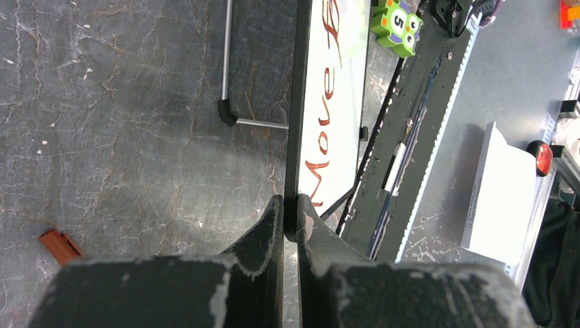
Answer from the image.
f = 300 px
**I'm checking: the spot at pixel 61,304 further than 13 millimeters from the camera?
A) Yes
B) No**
A

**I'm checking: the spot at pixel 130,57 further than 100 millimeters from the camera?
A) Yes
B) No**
A

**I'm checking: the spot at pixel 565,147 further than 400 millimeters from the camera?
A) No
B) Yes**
B

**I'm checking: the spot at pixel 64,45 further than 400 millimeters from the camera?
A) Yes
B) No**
B

